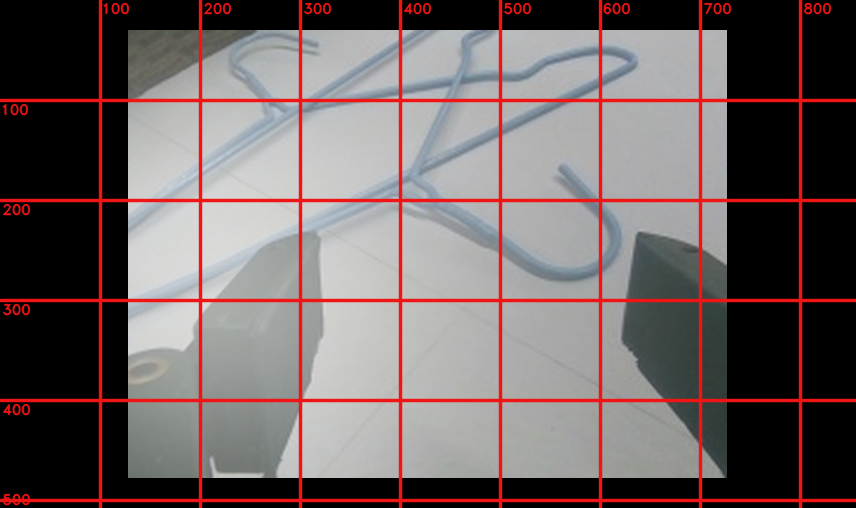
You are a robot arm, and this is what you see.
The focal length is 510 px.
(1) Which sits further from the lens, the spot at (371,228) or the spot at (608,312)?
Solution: spot at (371,228)
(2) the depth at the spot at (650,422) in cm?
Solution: 16.7
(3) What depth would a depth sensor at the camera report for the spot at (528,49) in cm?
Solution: 33.1
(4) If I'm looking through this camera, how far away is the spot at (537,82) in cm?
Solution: 30.4
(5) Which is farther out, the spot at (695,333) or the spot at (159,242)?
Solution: spot at (159,242)
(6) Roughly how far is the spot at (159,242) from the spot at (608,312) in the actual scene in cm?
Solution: 21.0
